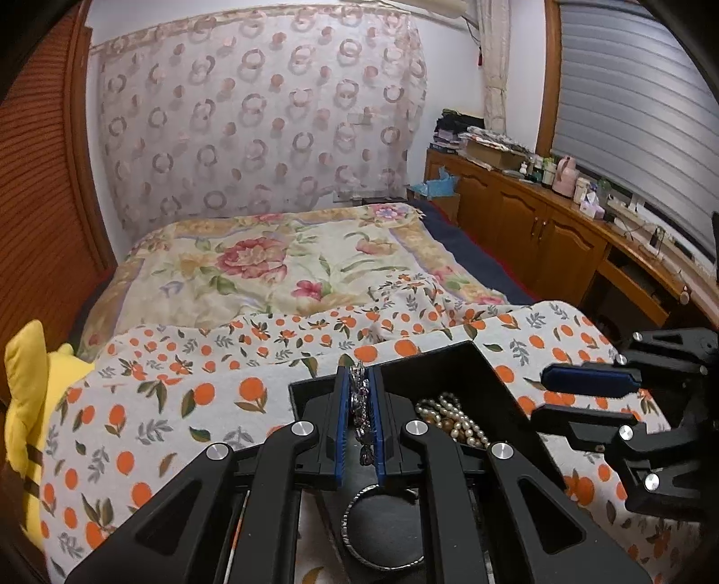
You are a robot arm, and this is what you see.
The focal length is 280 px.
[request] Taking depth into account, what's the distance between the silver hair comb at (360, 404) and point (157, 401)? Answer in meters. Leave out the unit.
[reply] 0.195
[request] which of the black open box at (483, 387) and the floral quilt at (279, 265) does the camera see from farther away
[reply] floral quilt
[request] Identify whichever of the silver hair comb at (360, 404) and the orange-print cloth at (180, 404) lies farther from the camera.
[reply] orange-print cloth
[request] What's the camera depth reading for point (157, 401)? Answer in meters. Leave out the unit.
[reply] 0.183
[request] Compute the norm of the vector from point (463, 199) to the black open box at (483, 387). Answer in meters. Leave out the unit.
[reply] 1.823
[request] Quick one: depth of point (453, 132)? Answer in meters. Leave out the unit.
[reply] 1.674
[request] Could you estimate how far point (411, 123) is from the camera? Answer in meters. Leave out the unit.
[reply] 1.707
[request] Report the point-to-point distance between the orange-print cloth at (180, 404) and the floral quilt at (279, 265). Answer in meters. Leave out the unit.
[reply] 0.738
